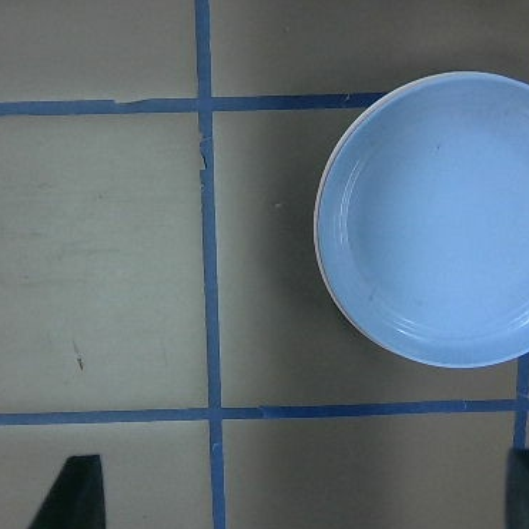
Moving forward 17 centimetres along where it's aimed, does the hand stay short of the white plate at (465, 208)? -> Yes
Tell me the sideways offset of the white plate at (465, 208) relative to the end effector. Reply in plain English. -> The arm's lateral step to align the jaws with the white plate at (465, 208) is 14.4 centimetres right.
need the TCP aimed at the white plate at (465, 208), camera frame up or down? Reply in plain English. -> In the camera picture, the jaws need to travel toward the white plate at (465, 208) by going up.
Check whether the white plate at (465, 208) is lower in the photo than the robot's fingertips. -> No.
